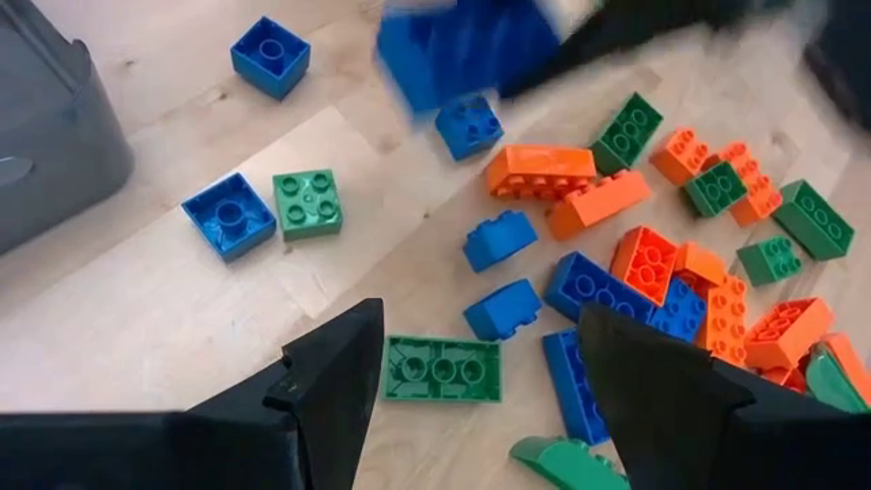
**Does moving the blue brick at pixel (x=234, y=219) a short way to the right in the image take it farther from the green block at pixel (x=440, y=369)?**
No.

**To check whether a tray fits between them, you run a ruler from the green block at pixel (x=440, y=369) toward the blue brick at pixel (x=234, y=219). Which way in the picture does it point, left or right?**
Left.

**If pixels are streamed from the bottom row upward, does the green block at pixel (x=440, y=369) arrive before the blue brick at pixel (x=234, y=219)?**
Yes.

